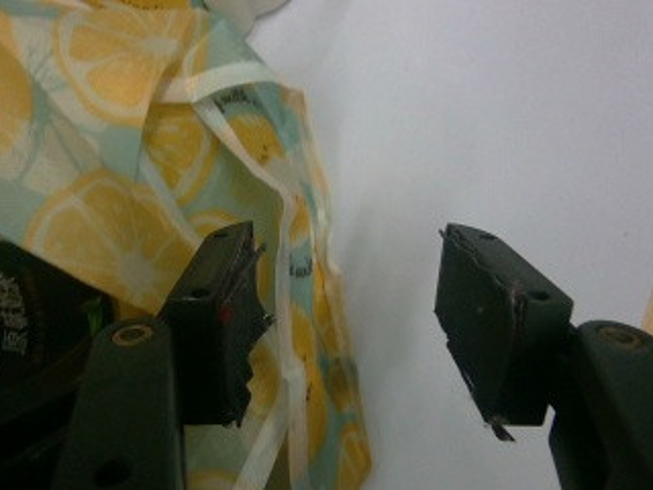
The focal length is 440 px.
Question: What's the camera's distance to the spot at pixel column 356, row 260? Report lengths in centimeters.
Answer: About 16.7 centimeters from the camera.

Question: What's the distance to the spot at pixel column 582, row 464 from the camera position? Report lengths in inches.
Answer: I'd say 2.6 inches.

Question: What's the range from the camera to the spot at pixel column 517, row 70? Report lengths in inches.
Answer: About 6.8 inches.

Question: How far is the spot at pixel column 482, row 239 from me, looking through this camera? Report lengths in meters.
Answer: Its depth is about 0.098 meters.

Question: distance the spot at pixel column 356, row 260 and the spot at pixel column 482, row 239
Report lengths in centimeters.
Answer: Roughly 7.3 centimeters.

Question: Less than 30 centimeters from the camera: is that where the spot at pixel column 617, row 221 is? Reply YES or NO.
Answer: YES

